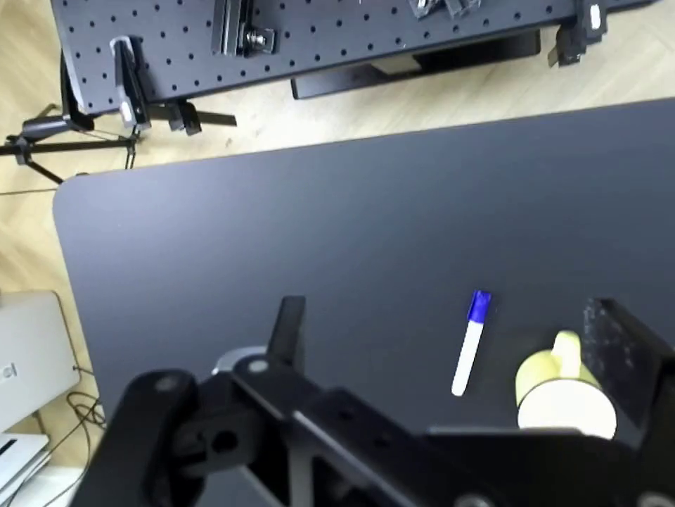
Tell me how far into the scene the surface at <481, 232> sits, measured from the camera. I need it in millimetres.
575
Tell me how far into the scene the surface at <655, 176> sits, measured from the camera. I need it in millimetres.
517
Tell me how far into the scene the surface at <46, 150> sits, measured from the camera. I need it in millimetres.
1176
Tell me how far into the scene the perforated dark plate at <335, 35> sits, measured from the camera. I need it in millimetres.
561
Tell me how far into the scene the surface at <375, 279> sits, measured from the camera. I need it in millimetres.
620
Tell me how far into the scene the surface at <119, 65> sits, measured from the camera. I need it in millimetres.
611
